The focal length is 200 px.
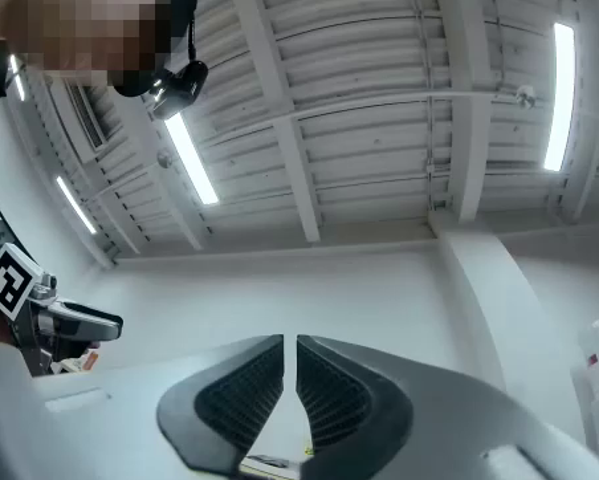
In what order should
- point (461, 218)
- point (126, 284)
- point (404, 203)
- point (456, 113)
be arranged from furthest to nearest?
point (126, 284), point (404, 203), point (461, 218), point (456, 113)

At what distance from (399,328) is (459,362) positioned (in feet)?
1.65

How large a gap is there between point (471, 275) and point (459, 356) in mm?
599

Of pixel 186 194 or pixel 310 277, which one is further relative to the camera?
pixel 186 194

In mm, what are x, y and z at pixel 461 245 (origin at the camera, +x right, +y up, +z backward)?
(1416, -49, -1477)

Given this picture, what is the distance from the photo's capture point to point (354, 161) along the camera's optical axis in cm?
184.7

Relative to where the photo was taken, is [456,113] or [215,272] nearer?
[456,113]

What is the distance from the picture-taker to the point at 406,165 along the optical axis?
176.2 cm

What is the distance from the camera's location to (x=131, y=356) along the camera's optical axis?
67.66 inches

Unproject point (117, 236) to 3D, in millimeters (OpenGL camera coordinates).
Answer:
(-3867, 79, -3366)

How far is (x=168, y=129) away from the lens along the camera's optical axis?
1401 mm

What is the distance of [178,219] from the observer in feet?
7.94

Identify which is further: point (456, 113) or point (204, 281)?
point (204, 281)

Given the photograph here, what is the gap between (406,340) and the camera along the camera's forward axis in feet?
4.25

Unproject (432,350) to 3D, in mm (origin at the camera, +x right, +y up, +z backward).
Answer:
(951, -784, -1169)

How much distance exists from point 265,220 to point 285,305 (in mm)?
1132

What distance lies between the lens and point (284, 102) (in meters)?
1.39

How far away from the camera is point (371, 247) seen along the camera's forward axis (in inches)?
79.12

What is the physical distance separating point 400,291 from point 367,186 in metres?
1.08

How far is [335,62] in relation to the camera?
52.44 inches

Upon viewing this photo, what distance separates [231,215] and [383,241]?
1.89 metres

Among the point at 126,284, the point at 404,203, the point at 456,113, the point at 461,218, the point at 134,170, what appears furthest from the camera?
the point at 126,284

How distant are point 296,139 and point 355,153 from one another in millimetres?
607
